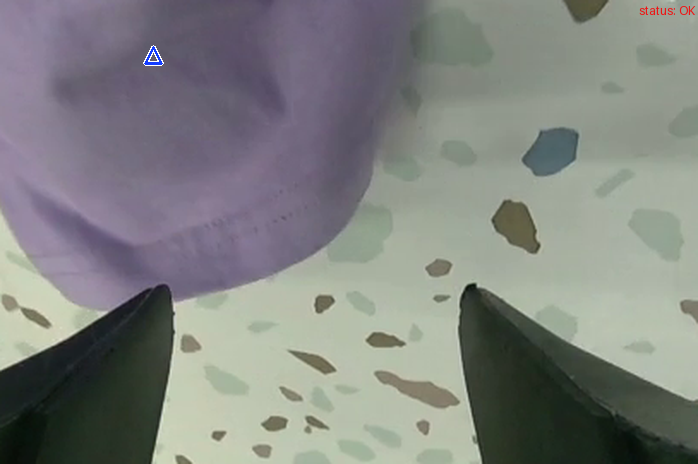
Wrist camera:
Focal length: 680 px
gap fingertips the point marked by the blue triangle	6 centimetres
